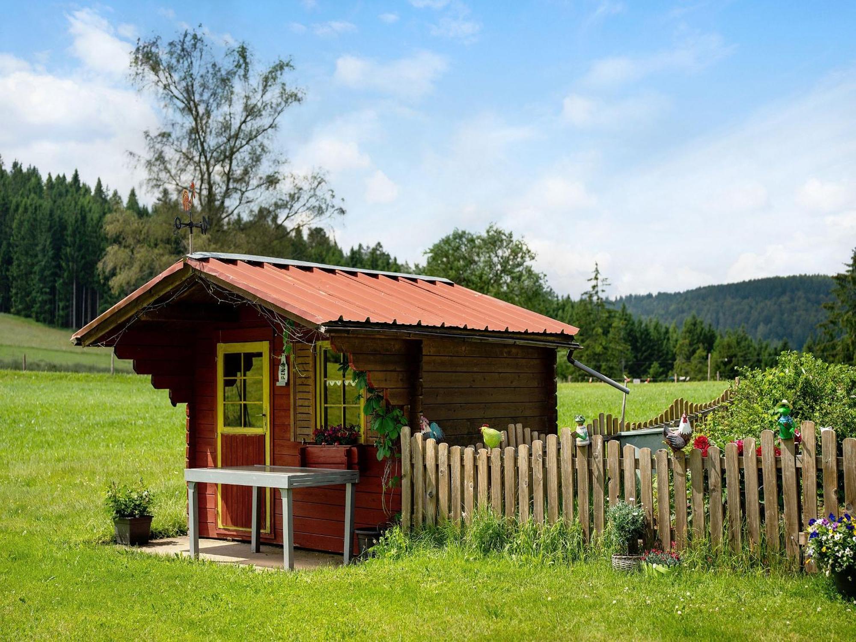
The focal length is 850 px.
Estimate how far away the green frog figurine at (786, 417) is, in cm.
677.3
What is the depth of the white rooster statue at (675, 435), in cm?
728.1
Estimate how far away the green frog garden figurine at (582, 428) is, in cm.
779.3
